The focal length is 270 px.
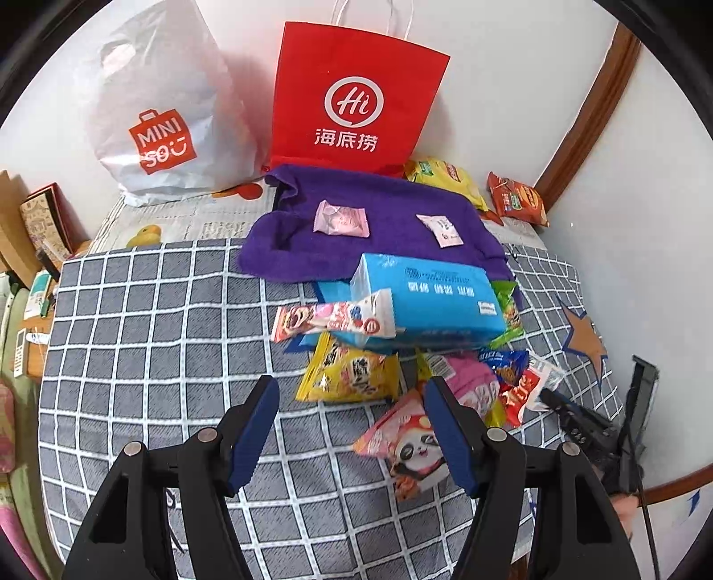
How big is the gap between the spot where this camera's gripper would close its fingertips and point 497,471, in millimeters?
84

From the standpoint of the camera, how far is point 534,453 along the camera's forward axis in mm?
64

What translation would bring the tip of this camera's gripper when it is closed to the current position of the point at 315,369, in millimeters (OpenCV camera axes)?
(-32, 19, 110)

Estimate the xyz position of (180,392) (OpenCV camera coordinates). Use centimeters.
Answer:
(-15.3, 7.5, 20.4)

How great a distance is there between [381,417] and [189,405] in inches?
6.84

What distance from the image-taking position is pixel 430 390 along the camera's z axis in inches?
4.22

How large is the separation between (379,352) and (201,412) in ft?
0.59

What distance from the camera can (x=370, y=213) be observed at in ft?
1.30

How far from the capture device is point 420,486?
0.17m

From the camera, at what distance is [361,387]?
0.21 m

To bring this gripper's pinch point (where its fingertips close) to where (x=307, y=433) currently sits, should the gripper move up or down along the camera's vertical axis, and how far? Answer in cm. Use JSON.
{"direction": "down", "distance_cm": 7.0}

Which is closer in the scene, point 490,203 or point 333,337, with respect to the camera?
point 333,337

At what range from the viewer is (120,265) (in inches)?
9.50

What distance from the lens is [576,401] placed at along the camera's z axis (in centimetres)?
28.3

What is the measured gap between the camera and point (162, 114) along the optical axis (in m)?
0.21

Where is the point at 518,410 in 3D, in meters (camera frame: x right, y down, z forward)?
(0.185, 0.111, 0.247)

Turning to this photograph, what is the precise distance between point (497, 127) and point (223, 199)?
568 millimetres

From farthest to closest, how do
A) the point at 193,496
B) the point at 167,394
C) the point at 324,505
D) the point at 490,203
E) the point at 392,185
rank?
the point at 490,203, the point at 392,185, the point at 167,394, the point at 324,505, the point at 193,496

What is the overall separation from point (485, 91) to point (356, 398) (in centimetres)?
58.6

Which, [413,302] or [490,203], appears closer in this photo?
[413,302]

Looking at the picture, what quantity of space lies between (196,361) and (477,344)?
294 millimetres

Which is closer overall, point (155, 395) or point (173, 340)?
point (155, 395)

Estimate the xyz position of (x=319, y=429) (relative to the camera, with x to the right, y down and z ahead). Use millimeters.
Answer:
(-27, 102, 218)

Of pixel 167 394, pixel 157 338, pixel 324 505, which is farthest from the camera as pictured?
pixel 157 338

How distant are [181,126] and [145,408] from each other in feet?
1.09

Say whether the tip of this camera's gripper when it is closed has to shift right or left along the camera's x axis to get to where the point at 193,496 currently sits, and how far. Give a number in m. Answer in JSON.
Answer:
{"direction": "left", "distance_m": 0.038}

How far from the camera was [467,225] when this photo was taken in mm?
419
